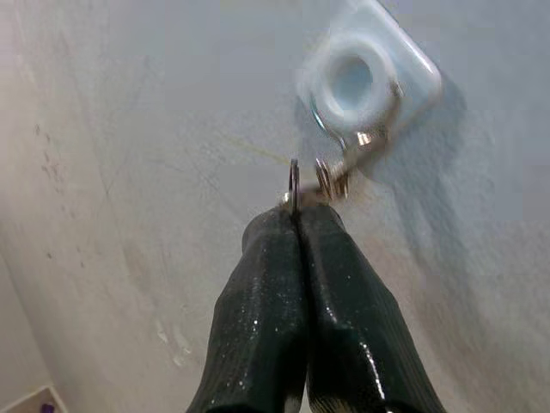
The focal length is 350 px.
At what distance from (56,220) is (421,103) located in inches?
21.72

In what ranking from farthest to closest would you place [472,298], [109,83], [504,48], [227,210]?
[109,83], [227,210], [472,298], [504,48]

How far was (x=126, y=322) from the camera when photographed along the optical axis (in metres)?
0.402

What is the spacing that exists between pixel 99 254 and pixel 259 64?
349 mm

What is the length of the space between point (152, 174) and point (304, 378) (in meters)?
0.216

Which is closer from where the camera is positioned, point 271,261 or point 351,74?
point 271,261

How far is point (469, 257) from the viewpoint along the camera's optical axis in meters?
0.113

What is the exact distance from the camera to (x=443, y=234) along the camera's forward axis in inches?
4.60

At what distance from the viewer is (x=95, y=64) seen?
268 mm

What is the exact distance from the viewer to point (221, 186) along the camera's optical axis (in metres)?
0.196

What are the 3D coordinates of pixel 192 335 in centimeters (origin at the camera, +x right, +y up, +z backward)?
(-6.6, -10.7, -28.0)

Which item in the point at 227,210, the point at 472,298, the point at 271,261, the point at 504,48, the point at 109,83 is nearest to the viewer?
the point at 271,261

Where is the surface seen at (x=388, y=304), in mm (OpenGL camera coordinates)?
(21, -19, -64)

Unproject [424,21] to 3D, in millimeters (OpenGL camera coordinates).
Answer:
(44, 54, -103)

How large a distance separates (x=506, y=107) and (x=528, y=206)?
0.029 m

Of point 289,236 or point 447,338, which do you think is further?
point 447,338

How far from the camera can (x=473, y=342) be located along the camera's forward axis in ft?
0.395

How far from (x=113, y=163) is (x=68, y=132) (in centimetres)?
10.6

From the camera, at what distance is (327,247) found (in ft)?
0.239

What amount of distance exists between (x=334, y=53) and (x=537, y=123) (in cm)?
6.3

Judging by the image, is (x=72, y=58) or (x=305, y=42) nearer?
(x=305, y=42)

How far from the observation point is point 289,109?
0.477 ft

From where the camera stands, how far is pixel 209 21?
16.4cm
